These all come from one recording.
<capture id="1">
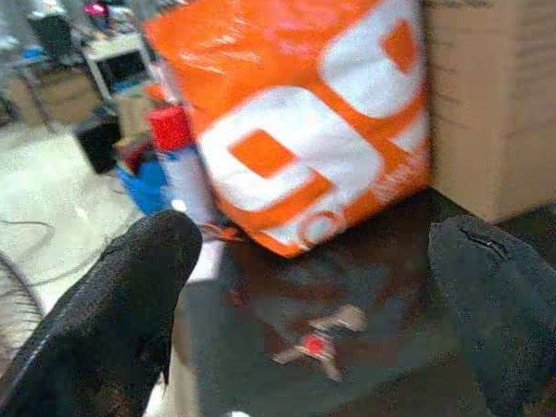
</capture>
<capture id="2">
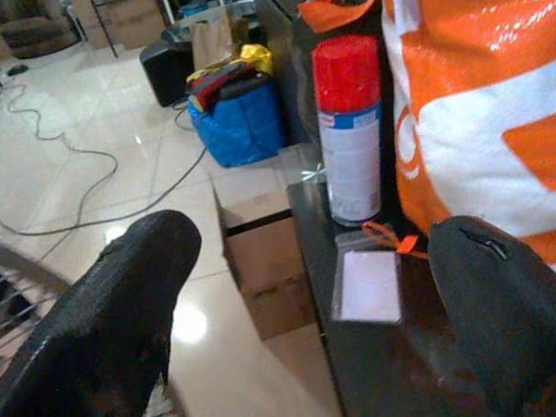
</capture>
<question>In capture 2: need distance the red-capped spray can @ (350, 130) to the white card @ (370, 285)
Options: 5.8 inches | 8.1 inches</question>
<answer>5.8 inches</answer>
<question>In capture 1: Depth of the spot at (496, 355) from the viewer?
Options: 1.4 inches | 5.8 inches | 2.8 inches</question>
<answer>2.8 inches</answer>
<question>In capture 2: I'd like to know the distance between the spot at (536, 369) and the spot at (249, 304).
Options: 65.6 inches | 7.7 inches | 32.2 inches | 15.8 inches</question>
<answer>32.2 inches</answer>
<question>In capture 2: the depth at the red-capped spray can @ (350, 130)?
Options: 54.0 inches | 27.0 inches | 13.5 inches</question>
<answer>13.5 inches</answer>
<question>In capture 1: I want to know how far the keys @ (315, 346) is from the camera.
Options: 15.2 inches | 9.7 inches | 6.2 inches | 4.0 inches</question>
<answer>15.2 inches</answer>
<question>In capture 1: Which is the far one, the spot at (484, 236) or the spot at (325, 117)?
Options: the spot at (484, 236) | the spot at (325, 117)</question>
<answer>the spot at (325, 117)</answer>
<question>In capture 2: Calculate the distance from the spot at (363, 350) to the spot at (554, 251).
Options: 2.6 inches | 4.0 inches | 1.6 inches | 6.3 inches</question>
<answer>6.3 inches</answer>
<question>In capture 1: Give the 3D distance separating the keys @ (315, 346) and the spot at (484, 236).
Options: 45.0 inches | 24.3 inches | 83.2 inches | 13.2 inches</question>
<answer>13.2 inches</answer>
